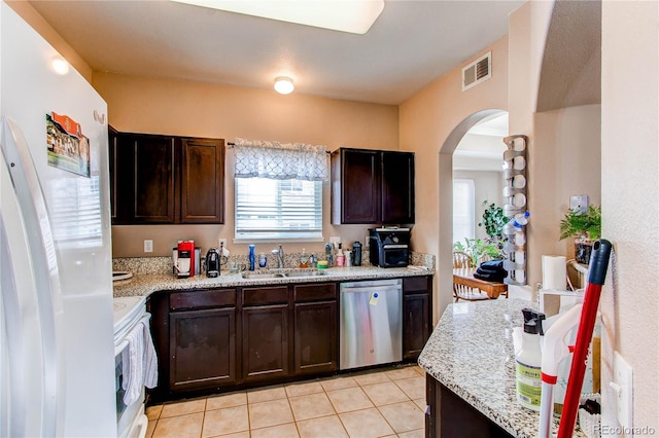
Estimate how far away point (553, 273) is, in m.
1.590
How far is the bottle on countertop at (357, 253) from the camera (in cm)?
349.0
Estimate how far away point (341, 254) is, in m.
3.480
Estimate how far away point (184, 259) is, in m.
2.805
